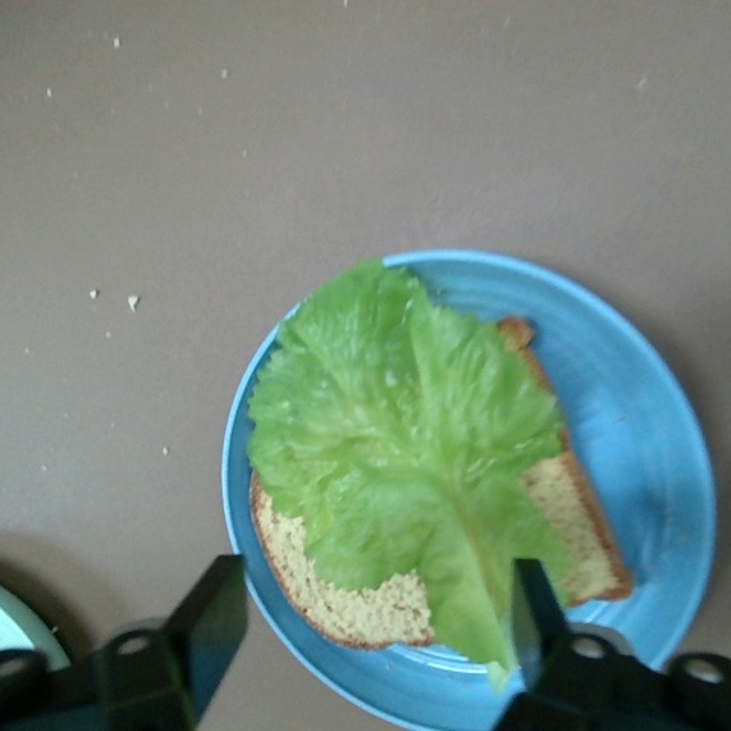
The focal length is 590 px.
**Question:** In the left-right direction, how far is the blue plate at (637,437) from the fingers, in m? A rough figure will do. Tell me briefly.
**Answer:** Probably 0.09 m right.

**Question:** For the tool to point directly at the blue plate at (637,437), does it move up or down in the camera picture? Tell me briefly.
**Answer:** Go up to aim at the blue plate at (637,437).

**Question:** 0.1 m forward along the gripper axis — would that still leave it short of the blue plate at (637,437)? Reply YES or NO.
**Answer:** NO

